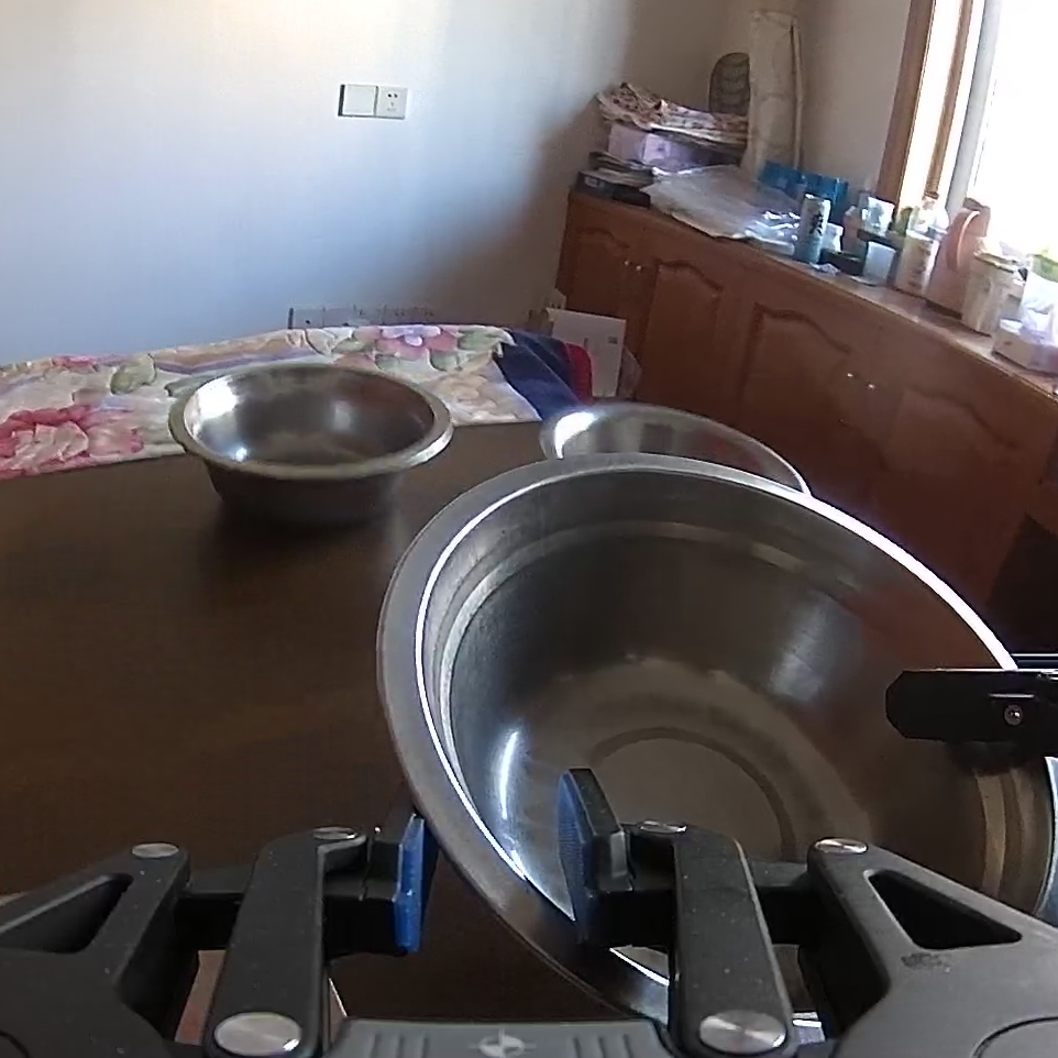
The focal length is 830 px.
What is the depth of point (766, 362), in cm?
153.6
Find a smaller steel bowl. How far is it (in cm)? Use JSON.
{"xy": [586, 429], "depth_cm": 40.4}
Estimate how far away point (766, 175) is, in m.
1.727
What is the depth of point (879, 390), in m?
1.292
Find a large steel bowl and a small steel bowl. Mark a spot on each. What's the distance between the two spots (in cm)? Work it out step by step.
Large steel bowl: pixel (696, 632), depth ≈ 22.4 cm
Small steel bowl: pixel (299, 444), depth ≈ 40.3 cm
Gap across the image ≈ 18.1 cm
Depth gap = 40.3 - 22.4 = 17.9 cm
Straight-line distance = √(gap across the image² + depth gap²) = √(18.1² + 17.9²) = 25.5 cm
